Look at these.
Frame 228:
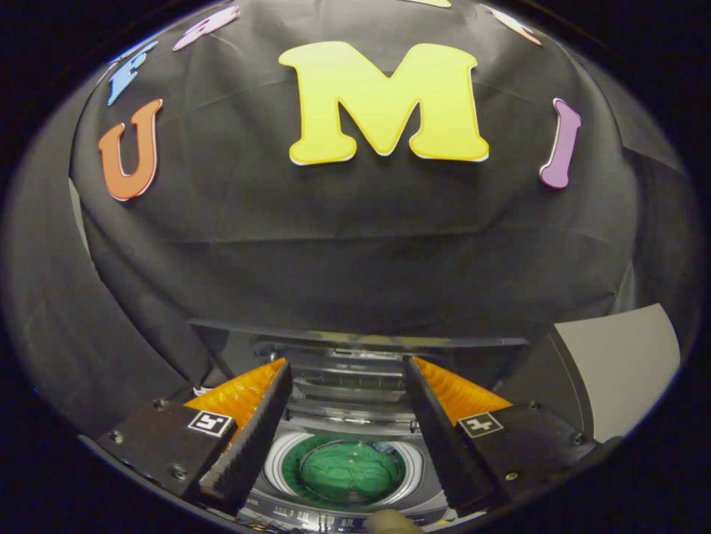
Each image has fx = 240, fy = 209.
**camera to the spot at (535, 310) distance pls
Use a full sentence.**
The range from the camera to the spot at (535, 310) is 582 mm.

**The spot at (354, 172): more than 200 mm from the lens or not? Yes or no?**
yes

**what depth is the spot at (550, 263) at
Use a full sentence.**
The camera is separated from the spot at (550, 263) by 492 mm.

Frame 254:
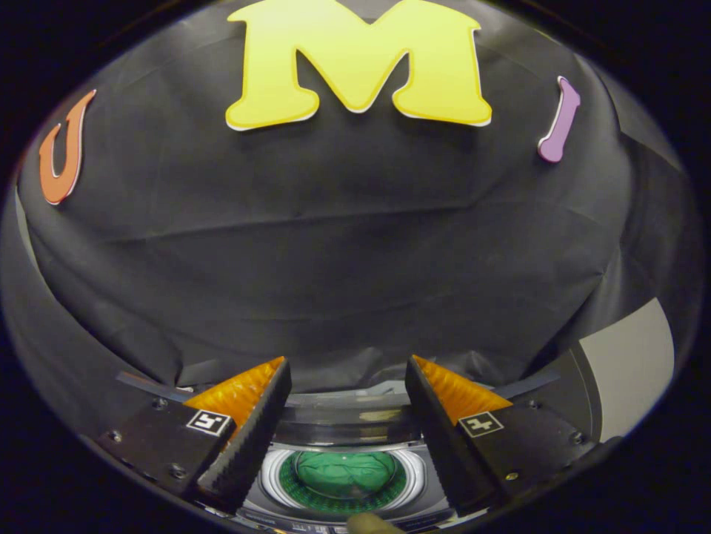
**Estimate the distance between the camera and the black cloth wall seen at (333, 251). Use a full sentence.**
Seen from the camera, the black cloth wall seen at (333, 251) lies at a depth of 424 mm.

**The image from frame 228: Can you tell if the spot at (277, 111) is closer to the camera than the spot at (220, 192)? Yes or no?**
yes

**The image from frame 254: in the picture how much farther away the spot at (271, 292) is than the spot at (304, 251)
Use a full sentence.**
The offset in depth of the spot at (271, 292) relative to the spot at (304, 251) is 71 mm.

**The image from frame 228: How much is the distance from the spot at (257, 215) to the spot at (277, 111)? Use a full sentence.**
A straight line from the spot at (257, 215) to the spot at (277, 111) would be 242 mm long.

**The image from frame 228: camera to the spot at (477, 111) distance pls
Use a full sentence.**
The camera is separated from the spot at (477, 111) by 300 mm.

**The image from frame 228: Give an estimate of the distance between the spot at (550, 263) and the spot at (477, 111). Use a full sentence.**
Between the spot at (550, 263) and the spot at (477, 111), the distance is 482 mm.

